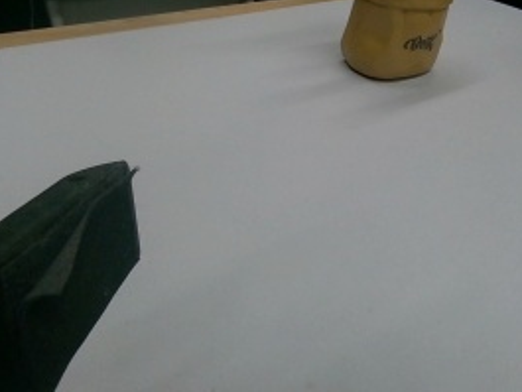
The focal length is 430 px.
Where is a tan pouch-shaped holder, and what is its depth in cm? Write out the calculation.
Position in the image: (391, 40)
Endpoints: (351, 10), (443, 33)
Size in the image = sqrt((443 - 351)^2 + (33 - 10)^2) = 95 px
Actual size ≈ 7.6 cm
Distance = focal length * actual size / size in the image = 430 * 7.6 / 95 = 34.4 cm
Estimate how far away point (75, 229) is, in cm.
6.7
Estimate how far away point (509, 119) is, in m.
0.317
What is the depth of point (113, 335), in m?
0.154
